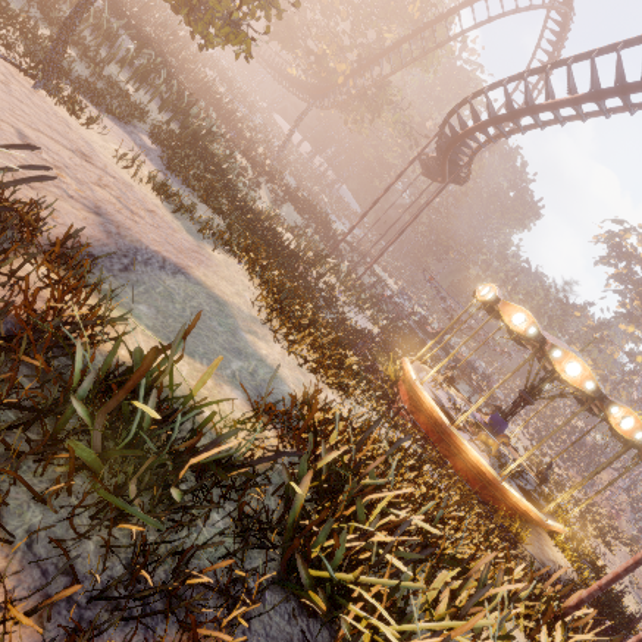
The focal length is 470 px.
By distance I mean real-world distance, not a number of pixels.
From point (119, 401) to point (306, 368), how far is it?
5.41m

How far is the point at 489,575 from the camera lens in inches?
212

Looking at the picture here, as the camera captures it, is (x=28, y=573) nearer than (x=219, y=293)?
Yes

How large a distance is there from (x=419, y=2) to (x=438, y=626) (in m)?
43.7

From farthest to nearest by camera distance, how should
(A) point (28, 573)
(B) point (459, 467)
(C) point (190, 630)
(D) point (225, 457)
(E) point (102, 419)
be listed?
(B) point (459, 467), (D) point (225, 457), (E) point (102, 419), (C) point (190, 630), (A) point (28, 573)

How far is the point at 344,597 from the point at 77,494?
2.43m

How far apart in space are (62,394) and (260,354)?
4141mm

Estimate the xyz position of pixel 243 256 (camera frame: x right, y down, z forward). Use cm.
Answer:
(-175, -141, 1115)

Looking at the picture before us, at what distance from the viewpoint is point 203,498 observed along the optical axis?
384cm

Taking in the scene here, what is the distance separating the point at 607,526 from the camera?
111 feet

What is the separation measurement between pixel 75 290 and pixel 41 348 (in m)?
0.92

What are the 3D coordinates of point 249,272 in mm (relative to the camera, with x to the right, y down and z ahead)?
(-1532, -982, 10516)

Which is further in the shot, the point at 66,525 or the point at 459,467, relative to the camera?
the point at 459,467

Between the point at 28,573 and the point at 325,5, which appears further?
the point at 325,5

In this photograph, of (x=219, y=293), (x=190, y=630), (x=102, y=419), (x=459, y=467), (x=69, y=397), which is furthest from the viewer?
(x=459, y=467)

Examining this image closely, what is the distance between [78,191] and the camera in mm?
7398

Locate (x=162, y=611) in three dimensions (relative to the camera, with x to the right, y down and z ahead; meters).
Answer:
(-0.94, 1.74, 2.68)

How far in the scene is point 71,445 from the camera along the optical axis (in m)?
2.94

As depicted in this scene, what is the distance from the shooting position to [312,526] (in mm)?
3863

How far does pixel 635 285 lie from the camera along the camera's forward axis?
163 ft

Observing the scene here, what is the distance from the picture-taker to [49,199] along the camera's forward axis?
6.50m

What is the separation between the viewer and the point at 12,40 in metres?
10.7

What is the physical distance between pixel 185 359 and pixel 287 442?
1572mm
